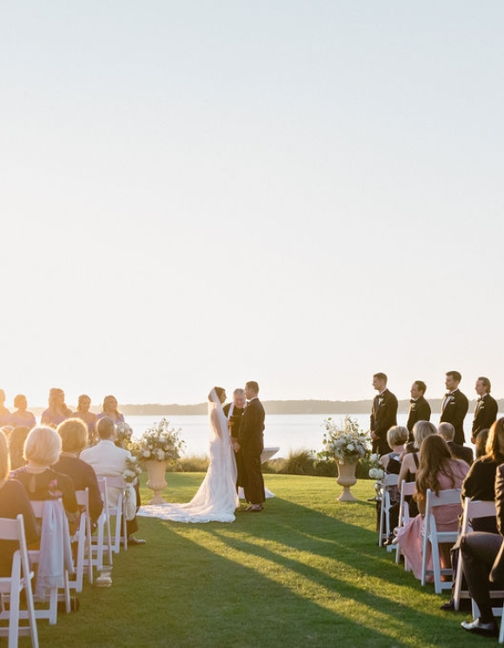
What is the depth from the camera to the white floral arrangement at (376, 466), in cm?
931.2
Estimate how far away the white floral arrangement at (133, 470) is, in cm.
900.8
